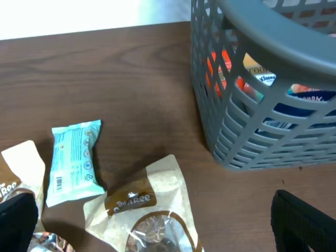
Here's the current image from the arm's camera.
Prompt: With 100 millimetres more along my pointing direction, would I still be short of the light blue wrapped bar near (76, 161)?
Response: Yes.

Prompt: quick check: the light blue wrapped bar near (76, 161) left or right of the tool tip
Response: Left.

